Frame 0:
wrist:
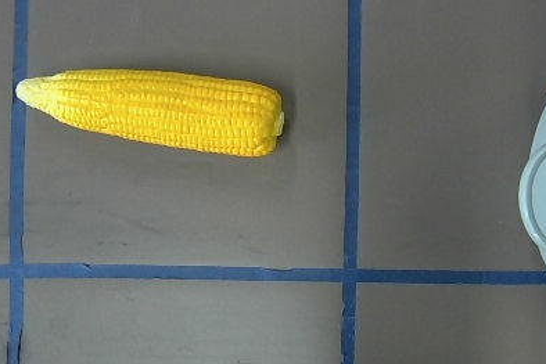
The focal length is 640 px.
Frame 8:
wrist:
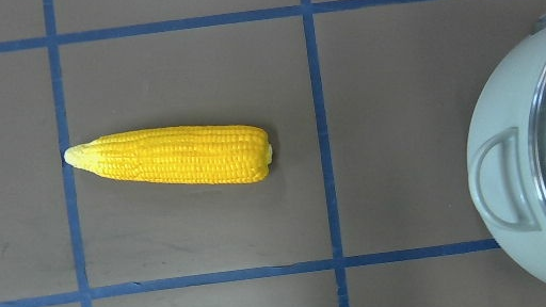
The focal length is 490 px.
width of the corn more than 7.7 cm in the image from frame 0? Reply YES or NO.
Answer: NO.
